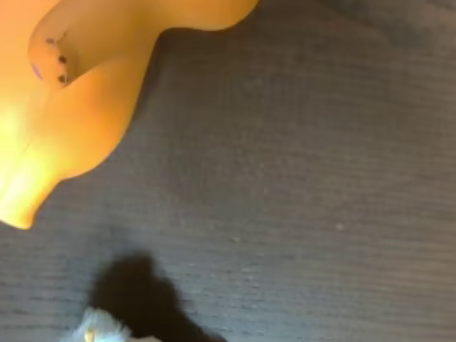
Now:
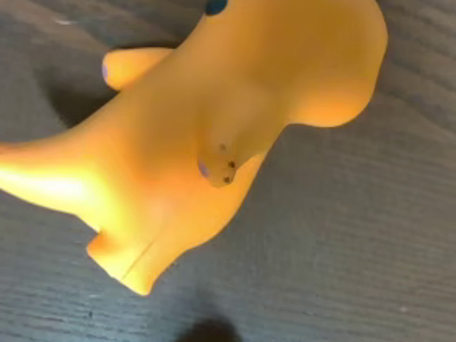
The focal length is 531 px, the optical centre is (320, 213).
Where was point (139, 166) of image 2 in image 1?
out of view
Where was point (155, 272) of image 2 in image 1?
[34, 203]
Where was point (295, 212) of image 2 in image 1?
[207, 133]
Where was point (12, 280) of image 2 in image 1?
out of view
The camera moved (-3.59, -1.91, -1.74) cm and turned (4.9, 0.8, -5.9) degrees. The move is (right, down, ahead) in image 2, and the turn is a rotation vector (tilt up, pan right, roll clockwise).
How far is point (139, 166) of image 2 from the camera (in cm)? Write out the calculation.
Same point in image 1: out of view, so can't triangulate
Estimated depth ≈ 16.5 cm
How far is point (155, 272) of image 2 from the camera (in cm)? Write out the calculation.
Same point in image 1: (34, 203)
Lens distortion: small
Corrected for the turn = (34, 203) rotated by (-4.9, -0.8, 5.9) degrees = (25, 218)
Disparity in x = 25 - 155 = -130 px
Pixels from centre = 25 - 320 = -295 px
Depth = (focal length · move right - pixels from centre · move ahead) / disparity = (531 · (-3.59) - (-295) · (-1.74)) / (-130) = (-1906.29 - 513.3) / (-130) = -2419.59 / (-130) = 18.6 cm
